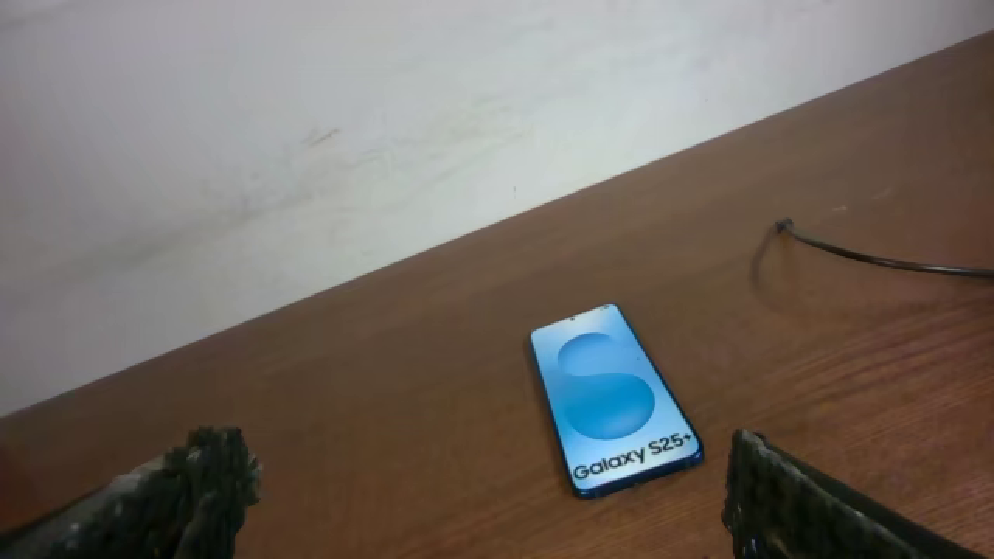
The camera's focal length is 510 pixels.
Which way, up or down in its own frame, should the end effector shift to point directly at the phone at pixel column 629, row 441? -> down
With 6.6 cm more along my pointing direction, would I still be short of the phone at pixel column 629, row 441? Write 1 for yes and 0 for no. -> 1
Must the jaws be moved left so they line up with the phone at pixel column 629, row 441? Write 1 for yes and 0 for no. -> 0
